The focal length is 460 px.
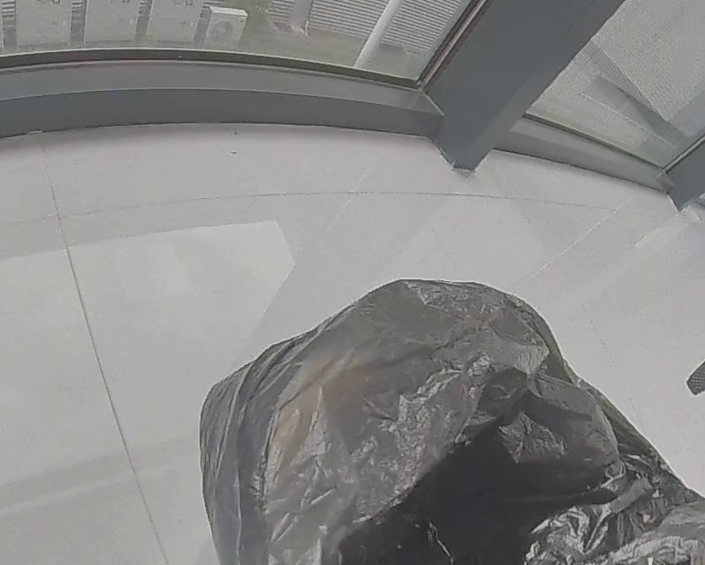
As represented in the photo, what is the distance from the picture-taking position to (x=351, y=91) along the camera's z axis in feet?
2.302

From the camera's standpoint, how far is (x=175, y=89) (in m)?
0.520

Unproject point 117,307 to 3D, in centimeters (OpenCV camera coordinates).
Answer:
(-20.8, 1.4, 38.0)

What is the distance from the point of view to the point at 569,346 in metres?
0.718

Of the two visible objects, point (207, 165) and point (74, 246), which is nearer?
point (74, 246)

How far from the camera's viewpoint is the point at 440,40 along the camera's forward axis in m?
0.778

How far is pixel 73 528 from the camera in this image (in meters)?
0.256

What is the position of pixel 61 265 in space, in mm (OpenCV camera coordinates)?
(-263, -29, 376)

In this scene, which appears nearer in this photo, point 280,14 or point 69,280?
point 69,280

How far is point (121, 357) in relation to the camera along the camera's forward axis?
35.4 cm

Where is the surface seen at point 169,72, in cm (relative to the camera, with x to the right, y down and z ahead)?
(-20.7, -26.7, 53.2)

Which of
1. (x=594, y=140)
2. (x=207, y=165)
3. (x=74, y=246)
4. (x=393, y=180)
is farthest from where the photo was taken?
(x=594, y=140)

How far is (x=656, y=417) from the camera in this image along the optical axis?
2.515 ft

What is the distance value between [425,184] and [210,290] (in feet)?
1.398

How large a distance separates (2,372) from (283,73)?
53.1 centimetres

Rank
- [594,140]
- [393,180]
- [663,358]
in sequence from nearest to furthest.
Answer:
[393,180]
[663,358]
[594,140]

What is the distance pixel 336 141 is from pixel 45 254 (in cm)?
44.3

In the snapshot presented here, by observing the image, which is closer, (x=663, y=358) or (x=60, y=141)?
(x=60, y=141)

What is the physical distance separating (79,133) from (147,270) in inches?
8.42

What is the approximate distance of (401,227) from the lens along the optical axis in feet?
2.119

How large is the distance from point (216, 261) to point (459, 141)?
52.3 cm

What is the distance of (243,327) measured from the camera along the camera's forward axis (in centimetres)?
43.2

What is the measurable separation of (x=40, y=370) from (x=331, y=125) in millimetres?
539
